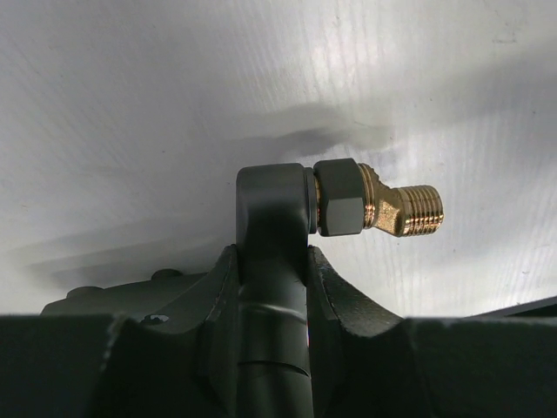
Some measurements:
The z-distance from the camera to the point at x=181, y=179 is 0.153 m.
The z-distance from the camera to the point at x=3, y=298 is 0.203 m.
The z-distance from the camera to the point at x=52, y=97 is 0.120 m.
The z-distance from the camera to the point at x=422, y=240 is 0.206 m.
The z-distance from the camera to the point at x=98, y=154 is 0.139 m.
The z-distance from the camera to the point at x=65, y=322 is 0.035 m.
The depth of the point at x=201, y=209 is 0.167 m.
The distance separating the point at x=181, y=179 and the point at x=3, y=298 is roughly 0.147 m.
